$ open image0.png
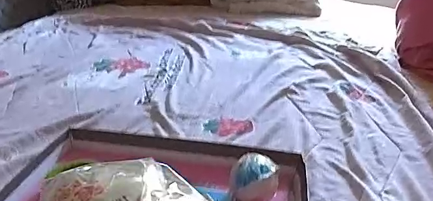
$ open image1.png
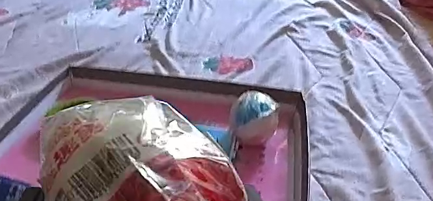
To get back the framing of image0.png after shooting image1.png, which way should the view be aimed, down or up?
up
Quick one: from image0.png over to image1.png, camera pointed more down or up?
down
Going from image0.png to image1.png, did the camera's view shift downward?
yes
